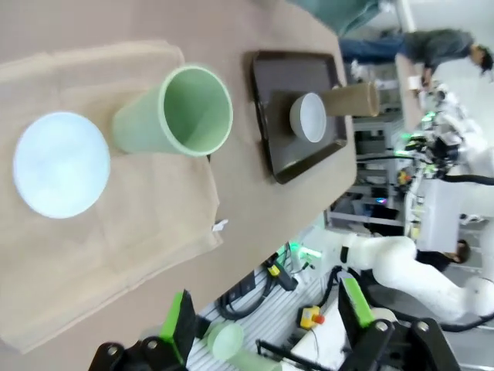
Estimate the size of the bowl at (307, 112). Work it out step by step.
Real size ≈ 11.0 cm
Edge pixels: (307, 93), (307, 140)
Size in the image = 140 - 93 = 47 px
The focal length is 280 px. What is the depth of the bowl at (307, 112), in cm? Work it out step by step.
Depth = focal length · real size / size in the image = 280 · 11.0 / 47 = 65.5 cm
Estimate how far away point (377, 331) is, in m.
0.09
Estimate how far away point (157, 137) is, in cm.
25.0
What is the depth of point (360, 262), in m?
0.90
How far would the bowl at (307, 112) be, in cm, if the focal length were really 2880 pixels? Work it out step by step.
Depth = focal length · real size / size in the image = 2880 · 11.0 / 47 = 674.0 cm
